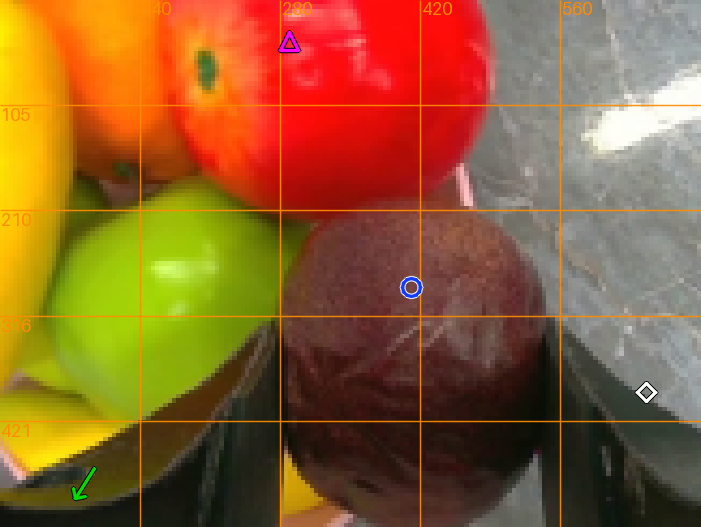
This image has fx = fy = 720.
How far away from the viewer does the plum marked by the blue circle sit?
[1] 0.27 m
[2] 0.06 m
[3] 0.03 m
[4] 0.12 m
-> 4
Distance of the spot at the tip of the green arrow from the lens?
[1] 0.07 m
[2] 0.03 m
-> 1
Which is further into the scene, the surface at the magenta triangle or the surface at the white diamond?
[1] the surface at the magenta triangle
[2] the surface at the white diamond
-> 2
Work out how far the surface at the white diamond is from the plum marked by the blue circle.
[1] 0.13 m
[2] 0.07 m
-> 1
